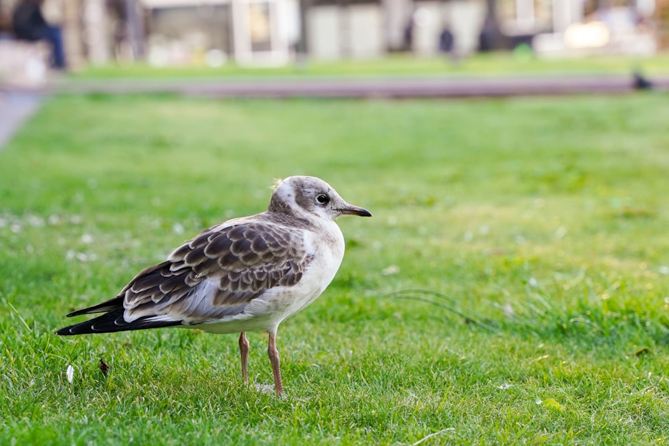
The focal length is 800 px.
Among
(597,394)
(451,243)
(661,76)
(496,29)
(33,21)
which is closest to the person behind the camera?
(597,394)

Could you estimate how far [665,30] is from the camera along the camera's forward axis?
34062 millimetres

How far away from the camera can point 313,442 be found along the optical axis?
133 inches

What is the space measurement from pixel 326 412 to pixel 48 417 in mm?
1246

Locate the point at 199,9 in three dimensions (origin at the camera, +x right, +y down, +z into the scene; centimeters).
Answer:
(-753, -1196, 4462)

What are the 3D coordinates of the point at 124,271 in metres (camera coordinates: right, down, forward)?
(-1.61, 0.37, 6.13)

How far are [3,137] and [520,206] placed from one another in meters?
8.20

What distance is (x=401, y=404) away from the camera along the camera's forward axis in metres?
3.85

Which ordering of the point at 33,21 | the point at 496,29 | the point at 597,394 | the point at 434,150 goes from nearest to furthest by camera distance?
1. the point at 597,394
2. the point at 434,150
3. the point at 33,21
4. the point at 496,29

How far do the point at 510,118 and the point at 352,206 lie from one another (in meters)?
11.1

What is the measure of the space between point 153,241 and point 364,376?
3425 mm

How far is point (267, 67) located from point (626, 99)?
13832 millimetres

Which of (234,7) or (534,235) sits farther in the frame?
(234,7)

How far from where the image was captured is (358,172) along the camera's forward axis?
36.3 ft

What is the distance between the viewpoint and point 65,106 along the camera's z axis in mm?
16547

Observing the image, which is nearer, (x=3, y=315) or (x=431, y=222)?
(x=3, y=315)

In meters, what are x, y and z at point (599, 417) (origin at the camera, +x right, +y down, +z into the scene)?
(1.27, 0.93, 3.81)

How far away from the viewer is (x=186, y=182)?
1004 cm

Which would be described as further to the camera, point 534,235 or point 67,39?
point 67,39

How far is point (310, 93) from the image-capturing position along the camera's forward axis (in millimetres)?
18297

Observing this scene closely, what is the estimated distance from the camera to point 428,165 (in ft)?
37.7

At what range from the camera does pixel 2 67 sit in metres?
20.3

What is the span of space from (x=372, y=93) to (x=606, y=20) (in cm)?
2781
